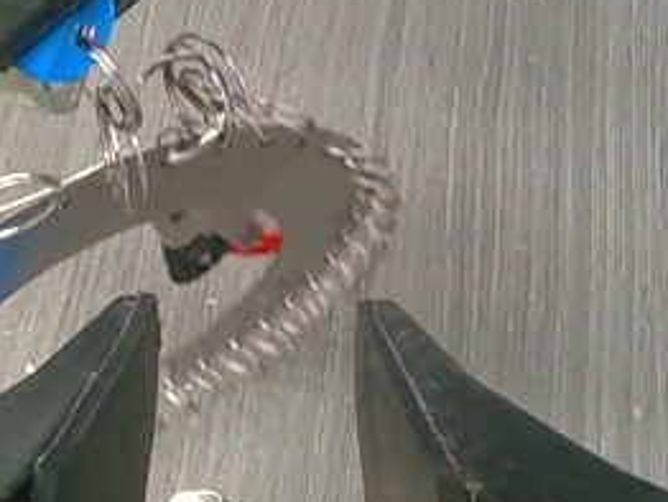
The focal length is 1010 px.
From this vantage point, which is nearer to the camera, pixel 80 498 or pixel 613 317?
pixel 80 498

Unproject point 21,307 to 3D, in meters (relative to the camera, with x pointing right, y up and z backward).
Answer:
(-0.120, -0.021, -0.380)

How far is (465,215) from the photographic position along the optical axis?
0.420 meters

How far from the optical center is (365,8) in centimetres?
45.1

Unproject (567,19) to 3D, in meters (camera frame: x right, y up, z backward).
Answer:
(0.107, 0.107, -0.464)

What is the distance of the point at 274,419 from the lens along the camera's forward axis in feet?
1.238

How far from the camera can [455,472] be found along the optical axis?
0.276 feet

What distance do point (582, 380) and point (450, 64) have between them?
5.83 inches

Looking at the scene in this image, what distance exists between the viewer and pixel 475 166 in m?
0.429

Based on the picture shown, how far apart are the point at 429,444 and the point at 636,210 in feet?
1.187

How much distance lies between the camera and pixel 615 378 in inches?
15.85

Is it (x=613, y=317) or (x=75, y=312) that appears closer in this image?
(x=75, y=312)

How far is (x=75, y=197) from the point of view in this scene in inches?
7.11

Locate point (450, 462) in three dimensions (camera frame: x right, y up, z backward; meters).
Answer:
(0.010, -0.018, -0.087)

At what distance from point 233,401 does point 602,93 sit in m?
0.215

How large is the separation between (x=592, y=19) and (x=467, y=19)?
0.059 metres

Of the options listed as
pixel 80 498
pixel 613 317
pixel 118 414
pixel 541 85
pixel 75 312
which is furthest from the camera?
pixel 541 85

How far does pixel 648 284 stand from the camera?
42.0 centimetres

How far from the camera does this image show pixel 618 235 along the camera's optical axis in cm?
42.6

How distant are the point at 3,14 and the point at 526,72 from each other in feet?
1.099

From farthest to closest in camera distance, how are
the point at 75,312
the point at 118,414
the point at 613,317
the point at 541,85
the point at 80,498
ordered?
the point at 541,85
the point at 613,317
the point at 75,312
the point at 118,414
the point at 80,498

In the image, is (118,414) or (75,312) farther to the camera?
(75,312)

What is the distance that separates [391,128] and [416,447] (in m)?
0.347
